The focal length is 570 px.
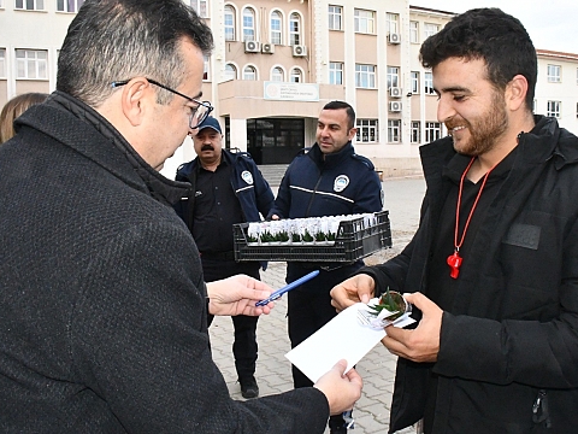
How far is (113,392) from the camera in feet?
3.91

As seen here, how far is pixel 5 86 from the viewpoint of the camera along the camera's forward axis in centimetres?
2969

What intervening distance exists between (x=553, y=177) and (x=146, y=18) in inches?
57.3

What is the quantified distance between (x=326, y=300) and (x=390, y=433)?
6.61ft

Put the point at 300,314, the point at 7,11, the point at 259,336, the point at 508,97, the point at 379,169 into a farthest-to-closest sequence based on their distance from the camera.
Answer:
the point at 379,169, the point at 7,11, the point at 259,336, the point at 300,314, the point at 508,97

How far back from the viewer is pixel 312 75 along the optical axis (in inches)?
1484

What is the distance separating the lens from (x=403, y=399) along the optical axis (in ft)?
7.97

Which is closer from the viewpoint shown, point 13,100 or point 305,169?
point 13,100

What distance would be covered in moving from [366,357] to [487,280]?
4.13 meters

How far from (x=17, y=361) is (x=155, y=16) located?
90 cm

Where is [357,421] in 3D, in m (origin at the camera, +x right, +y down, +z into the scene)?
(0.53, 1.60, 4.49)

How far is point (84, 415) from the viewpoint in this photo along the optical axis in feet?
4.12

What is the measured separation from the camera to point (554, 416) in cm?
201

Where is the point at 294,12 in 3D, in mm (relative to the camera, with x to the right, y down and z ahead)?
(353, -13241, 37188)

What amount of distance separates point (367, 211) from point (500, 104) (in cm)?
253

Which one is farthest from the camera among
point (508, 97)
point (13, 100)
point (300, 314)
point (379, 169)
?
point (379, 169)

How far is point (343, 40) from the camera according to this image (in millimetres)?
38563

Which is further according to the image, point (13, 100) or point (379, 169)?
point (379, 169)

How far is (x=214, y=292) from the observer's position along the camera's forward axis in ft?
8.25

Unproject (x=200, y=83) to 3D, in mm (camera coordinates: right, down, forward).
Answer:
(-252, -378, 1630)

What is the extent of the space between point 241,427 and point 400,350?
2.72 ft

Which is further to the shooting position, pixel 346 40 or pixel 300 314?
pixel 346 40

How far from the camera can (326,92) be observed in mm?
36375
